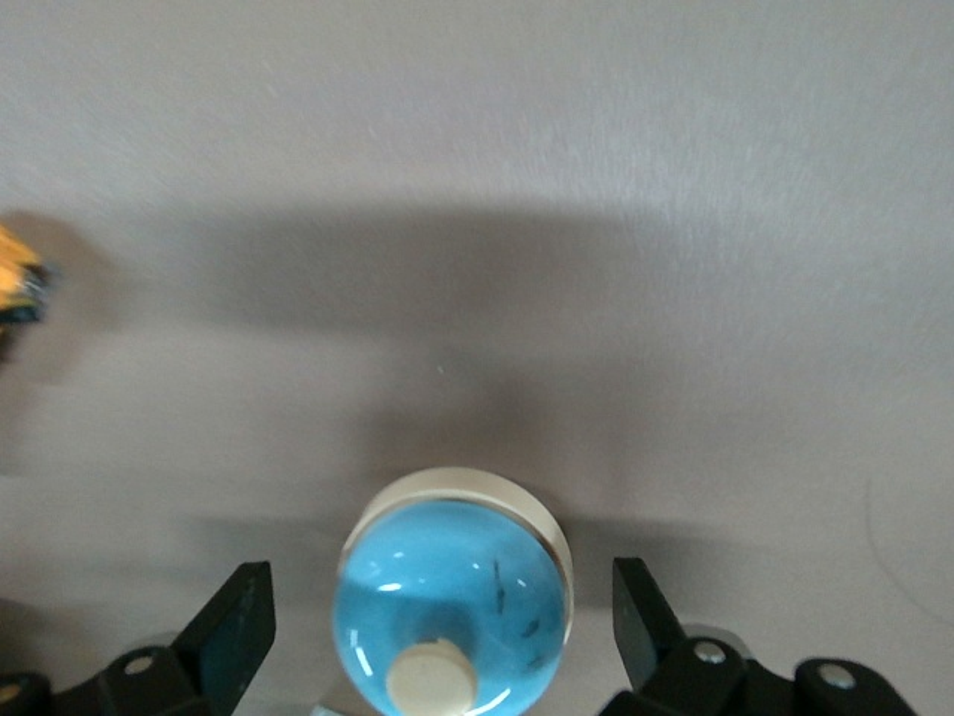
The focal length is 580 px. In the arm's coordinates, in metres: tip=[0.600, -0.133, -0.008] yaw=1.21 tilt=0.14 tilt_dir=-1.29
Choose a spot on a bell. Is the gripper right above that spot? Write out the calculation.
Bell: pixel (455, 589)
Spot straight below the gripper: (442, 570)
Offset right in the picture ~ 0.008 m
Offset up in the picture ~ 0.015 m (measured parallel to the ground, though from here the point appears below the landing spot)
Picture right, in the arm's axes = (cos(yaw), sin(yaw)) = (cos(1.21), sin(1.21)) = (0.353, 0.936)
Picture up, in the arm's axes = (-sin(yaw), cos(yaw)) = (-0.936, 0.353)
Move = offset right * picture right + offset up * picture up = 0.008 * (0.353, 0.936) + 0.015 * (-0.936, 0.353) = (-0.011, 0.013) m
Goal = tip + move = (0.600, -0.133) + (-0.011, 0.013) = (0.589, -0.120) m
Length of the move = sqrt((-0.011)**2 + 0.013**2) = 0.017 m
Lined up (within 0.02 m)? 0.017 < 0.02, so yes
